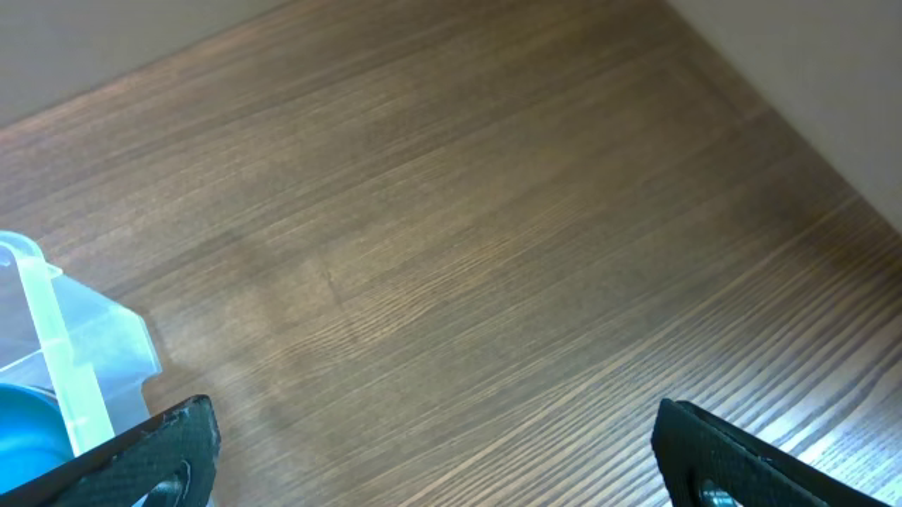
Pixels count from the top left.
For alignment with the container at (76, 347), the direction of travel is left.
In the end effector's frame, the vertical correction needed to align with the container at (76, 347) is 0.09 metres down.
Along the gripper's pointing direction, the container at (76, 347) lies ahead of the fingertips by 0.15 metres.
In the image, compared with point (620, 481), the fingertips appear higher.
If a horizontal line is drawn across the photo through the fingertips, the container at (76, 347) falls above it.
